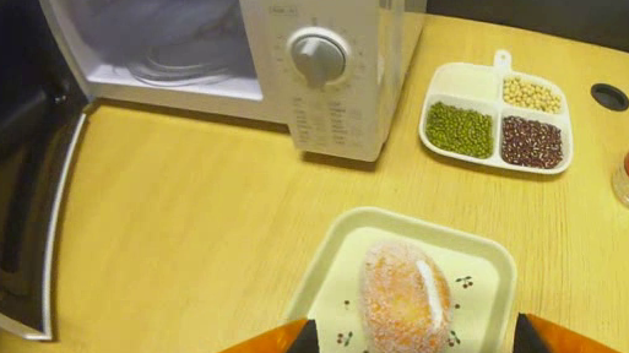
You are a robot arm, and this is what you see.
Along the viewing direction, how far away is the point at <256, 197>? Tell me briefly.
0.356 m or so.
The point at <455, 270> and the point at <245, 245>: distance? Tell me briefly.
Looks like 0.174 m.
Between the point at <212, 273> and the point at <418, 5>, which is nearer the lens? Answer in a sentence.
The point at <212, 273> is nearer.
What depth does the camera see the point at <455, 270> at? Answer in a sentence.
I'd say 0.284 m.
What is the distance between the point at <559, 255> and the point at <212, 273>, measured point to point? Tell me briefly.
Around 0.290 m, point to point.
How far away does the point at <245, 245> sit from the point where this was shot? Tell me briefly.
0.327 m.
What is the distance between the camera and the point at <559, 255>? Answer in a sentence.
Its depth is about 0.269 m.
